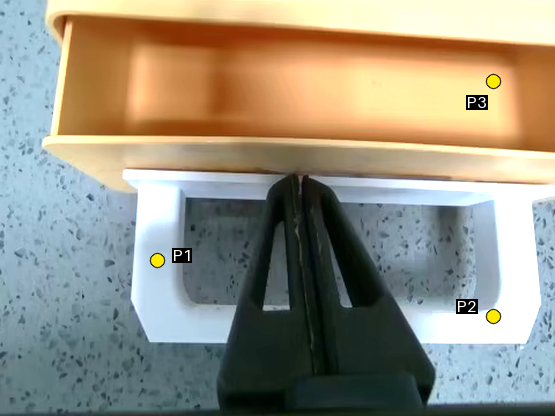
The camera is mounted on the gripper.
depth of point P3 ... 15.0 centimetres
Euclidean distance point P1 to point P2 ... 12.1 centimetres
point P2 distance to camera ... 13.5 centimetres
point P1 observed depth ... 12.9 centimetres
